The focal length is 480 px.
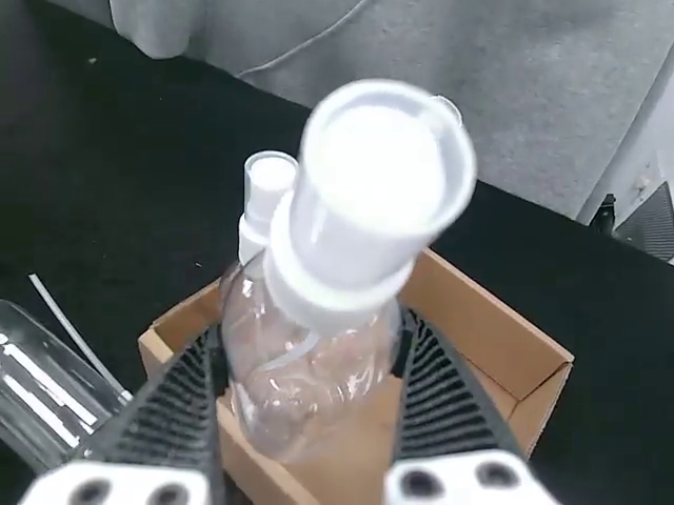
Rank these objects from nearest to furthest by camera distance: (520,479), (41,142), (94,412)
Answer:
(520,479) → (94,412) → (41,142)

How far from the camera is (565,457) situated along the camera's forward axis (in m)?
0.25

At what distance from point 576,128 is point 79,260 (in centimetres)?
38.6

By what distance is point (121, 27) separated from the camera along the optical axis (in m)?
0.42

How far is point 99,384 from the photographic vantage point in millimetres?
215

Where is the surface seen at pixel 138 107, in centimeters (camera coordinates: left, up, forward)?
(15.1, 10.9, 37.7)

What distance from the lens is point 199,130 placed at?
0.37 m

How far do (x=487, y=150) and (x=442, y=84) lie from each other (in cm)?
7.2

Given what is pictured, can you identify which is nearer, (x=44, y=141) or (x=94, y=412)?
(x=94, y=412)

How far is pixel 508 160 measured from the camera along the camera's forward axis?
425 mm

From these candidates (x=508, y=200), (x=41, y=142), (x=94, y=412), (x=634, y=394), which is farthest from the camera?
(x=508, y=200)

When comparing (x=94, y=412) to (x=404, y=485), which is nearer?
(x=404, y=485)

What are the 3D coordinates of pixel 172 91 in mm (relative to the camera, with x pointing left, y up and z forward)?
(131, 130, 398)

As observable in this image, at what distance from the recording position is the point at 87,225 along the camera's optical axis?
0.30 meters

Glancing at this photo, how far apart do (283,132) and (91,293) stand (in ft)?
0.65

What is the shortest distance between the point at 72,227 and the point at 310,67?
0.786ft

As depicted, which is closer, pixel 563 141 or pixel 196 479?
pixel 196 479

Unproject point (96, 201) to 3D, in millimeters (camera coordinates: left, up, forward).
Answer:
(151, 30, 309)

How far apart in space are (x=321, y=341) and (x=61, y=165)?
0.29m

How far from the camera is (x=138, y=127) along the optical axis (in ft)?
1.19

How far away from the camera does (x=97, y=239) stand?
0.29 metres

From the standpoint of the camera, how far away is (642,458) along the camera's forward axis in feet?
0.86

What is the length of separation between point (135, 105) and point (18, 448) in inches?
10.47
